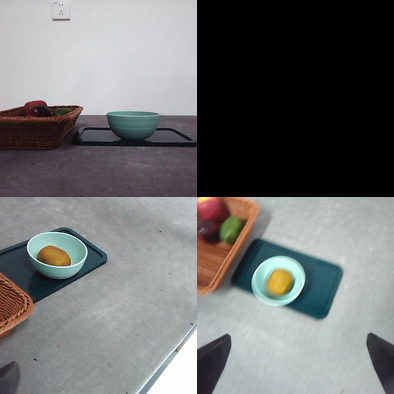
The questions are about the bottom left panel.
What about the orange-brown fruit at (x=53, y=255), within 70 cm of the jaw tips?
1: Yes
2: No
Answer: 1
